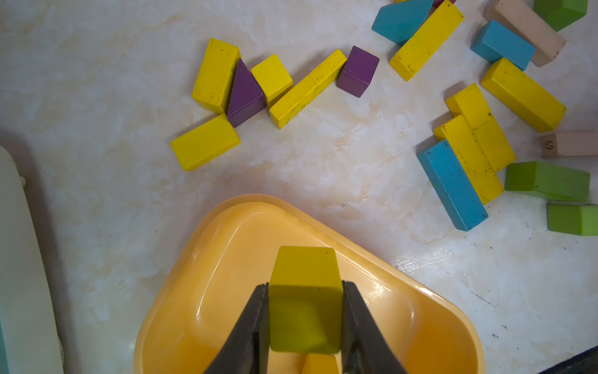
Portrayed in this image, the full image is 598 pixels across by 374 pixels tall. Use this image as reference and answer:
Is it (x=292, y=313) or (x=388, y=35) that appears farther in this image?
(x=388, y=35)

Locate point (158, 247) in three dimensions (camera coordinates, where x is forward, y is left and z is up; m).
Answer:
(0.210, 0.144, -0.065)

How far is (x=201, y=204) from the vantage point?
0.215m

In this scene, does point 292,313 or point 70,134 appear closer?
point 292,313

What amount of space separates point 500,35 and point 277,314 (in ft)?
1.122

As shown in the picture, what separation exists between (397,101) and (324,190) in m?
0.126

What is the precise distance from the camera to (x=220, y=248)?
0.205 m

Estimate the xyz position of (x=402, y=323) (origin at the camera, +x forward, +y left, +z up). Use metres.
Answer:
(0.220, -0.106, -0.142)

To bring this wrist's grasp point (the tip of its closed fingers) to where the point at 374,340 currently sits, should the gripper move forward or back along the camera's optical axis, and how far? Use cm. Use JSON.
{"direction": "back", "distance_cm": 3.2}

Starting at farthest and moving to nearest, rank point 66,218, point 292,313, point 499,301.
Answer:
point 499,301
point 66,218
point 292,313

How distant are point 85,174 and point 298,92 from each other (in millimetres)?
226

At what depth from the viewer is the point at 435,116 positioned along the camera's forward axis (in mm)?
239

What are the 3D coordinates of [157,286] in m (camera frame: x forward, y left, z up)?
(0.208, 0.144, -0.100)

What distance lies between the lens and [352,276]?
219 millimetres

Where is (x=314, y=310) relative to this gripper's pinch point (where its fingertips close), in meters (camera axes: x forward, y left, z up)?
(-0.013, -0.005, 0.002)

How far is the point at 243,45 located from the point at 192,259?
0.678 ft

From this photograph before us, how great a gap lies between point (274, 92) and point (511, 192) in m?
0.285

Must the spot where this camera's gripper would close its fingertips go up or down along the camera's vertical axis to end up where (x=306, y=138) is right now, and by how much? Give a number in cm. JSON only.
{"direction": "up", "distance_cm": 9.2}

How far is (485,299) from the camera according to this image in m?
0.231

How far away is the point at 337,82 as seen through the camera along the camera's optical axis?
22.7 centimetres

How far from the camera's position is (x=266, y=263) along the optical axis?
213 millimetres

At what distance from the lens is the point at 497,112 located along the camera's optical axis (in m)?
0.245

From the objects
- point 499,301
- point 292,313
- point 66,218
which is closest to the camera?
point 292,313

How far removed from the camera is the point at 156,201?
0.213 metres

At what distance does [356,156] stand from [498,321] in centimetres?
23.1

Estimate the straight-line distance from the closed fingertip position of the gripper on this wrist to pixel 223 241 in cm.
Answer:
13.3
